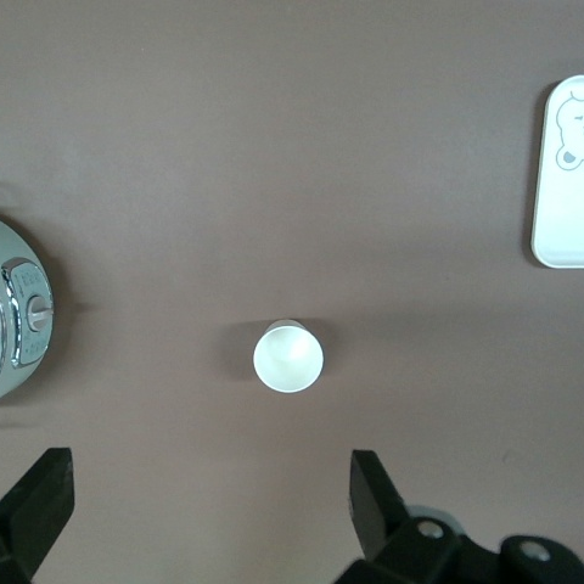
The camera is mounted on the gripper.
[INFO] the cup near (287, 355) - width: 0.07 m.
[INFO] distance from camera to the cup near (287, 355): 0.51 m.
